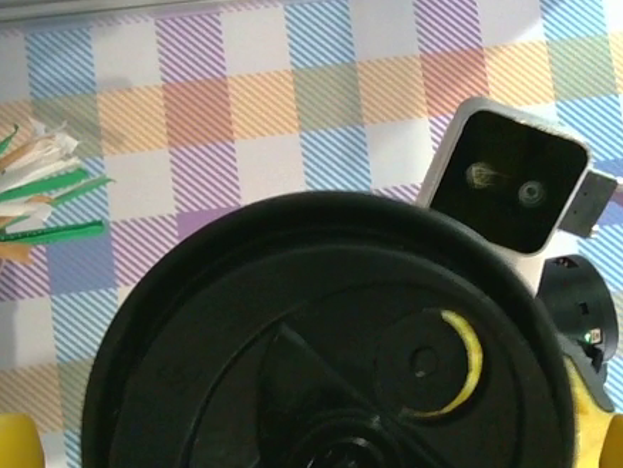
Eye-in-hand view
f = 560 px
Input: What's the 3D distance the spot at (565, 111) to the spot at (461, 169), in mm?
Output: The distance is about 673 mm.
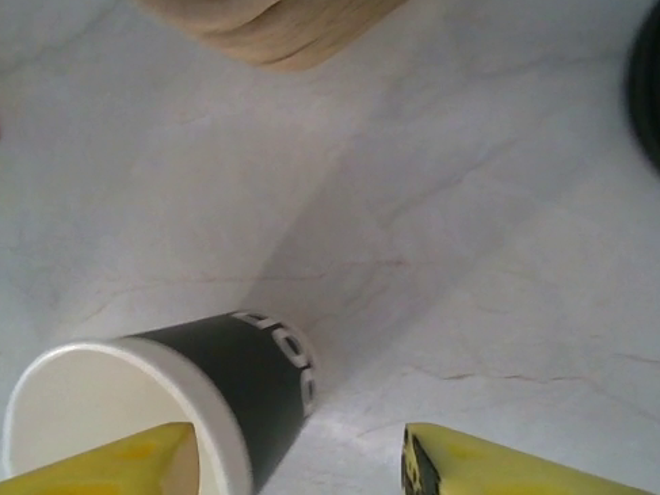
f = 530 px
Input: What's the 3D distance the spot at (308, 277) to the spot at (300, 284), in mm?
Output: The distance is about 5 mm.
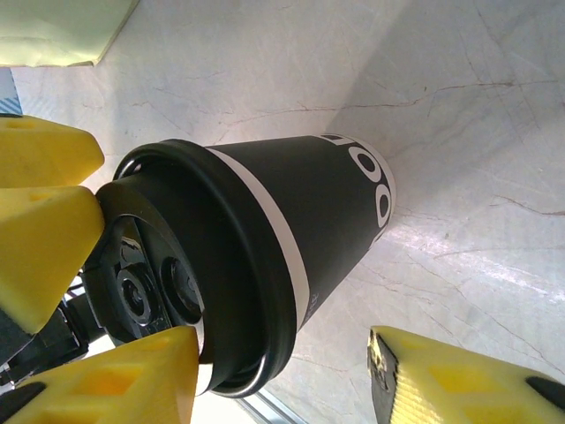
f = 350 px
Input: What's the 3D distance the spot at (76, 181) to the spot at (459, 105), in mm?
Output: The distance is about 170 mm.
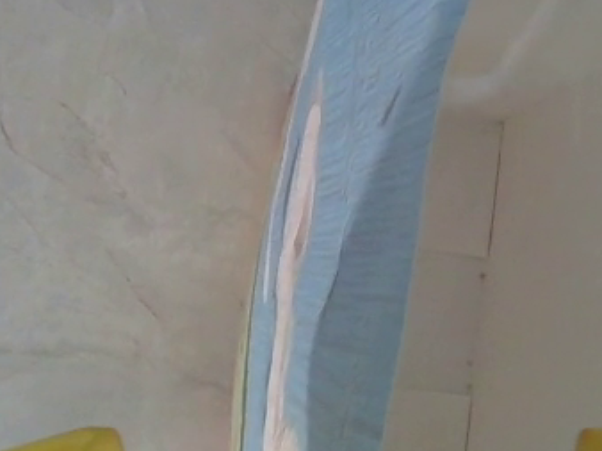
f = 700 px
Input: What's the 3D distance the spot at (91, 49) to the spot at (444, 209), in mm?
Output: The distance is about 189 mm.
